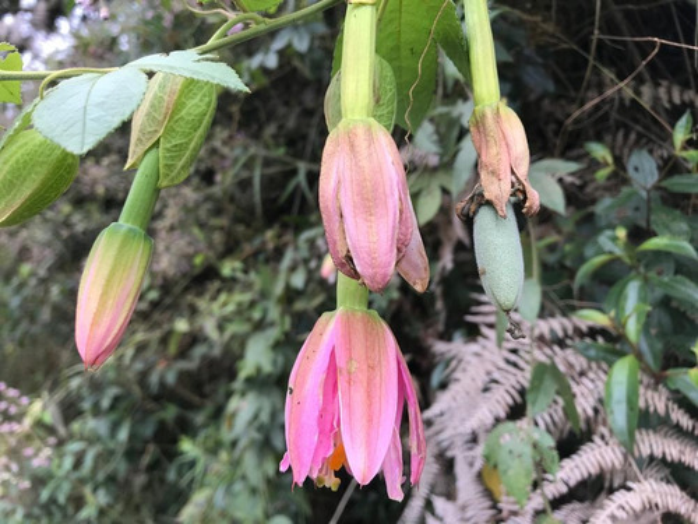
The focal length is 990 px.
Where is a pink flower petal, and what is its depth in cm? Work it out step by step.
Position in the image: (366, 390)
Endpoints: (363, 312), (369, 481)
Apparent size = sqrt((369 - 363)**2 + (481 - 312)**2) = 169 px
Physical size ~ 5.4 cm
Distance = focal length * physical size / apparent size = 990 * 5.4 / 169 = 31.6 cm
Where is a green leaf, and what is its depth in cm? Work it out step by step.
Position in the image: (191, 67)
Endpoints: (127, 63), (249, 90)
Apparent size = sqrt((249 - 127)**2 + (90 - 63)**2) = 125 px
Physical size ~ 3.9 cm
Distance = focal length * physical size / apparent size = 990 * 3.9 / 125 = 30.9 cm
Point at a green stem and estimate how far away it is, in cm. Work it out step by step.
Position in the image: (143, 192)
Endpoints: (133, 225), (155, 147)
Apparent size = sqrt((155 - 133)**2 + (225 - 147)**2) = 81 px
Physical size ~ 2.9 cm
Distance = focal length * physical size / apparent size = 990 * 2.9 / 81 = 35.4 cm
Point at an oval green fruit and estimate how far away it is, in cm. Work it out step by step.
Position in the image: (499, 256)
Endpoints: (489, 204), (507, 310)
Apparent size = sqrt((507 - 489)**2 + (310 - 204)**2) = 108 px
Physical size ~ 3.2 cm
Distance = focal length * physical size / apparent size = 990 * 3.2 / 108 = 29.3 cm
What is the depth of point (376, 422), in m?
0.311
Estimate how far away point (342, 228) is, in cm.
29.1
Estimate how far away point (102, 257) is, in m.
0.338
